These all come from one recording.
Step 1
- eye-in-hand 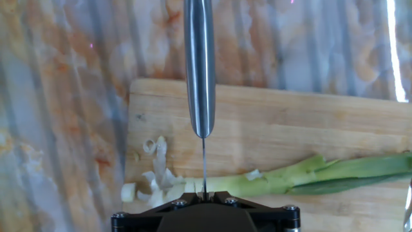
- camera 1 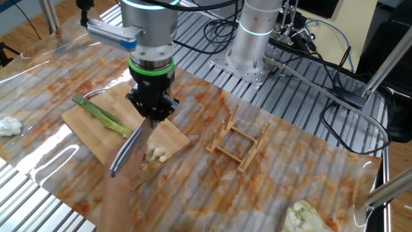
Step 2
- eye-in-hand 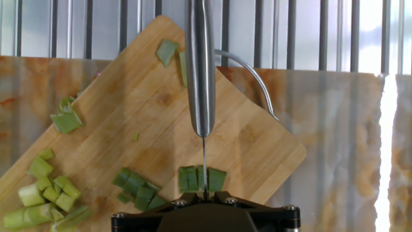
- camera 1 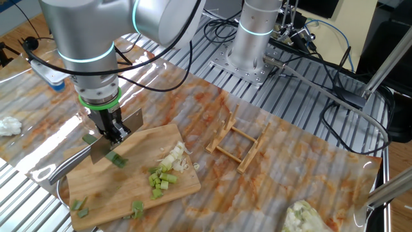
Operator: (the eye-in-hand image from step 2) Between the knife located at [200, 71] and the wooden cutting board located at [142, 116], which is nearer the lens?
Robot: The knife
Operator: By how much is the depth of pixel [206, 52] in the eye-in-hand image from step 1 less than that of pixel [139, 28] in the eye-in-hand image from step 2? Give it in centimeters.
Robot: 19.1 centimetres
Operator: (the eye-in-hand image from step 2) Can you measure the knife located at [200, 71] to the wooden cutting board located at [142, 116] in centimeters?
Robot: 18.3 centimetres
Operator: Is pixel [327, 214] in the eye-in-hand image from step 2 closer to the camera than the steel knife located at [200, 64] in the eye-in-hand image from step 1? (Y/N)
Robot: N
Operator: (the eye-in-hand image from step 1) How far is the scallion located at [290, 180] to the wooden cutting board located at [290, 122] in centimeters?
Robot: 6.5 centimetres
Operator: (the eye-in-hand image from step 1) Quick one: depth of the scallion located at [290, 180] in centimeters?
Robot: 32.5 centimetres
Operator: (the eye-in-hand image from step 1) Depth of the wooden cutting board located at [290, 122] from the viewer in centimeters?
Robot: 33.1 centimetres
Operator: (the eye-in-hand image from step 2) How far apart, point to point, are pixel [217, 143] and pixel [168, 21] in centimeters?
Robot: 15.0 centimetres
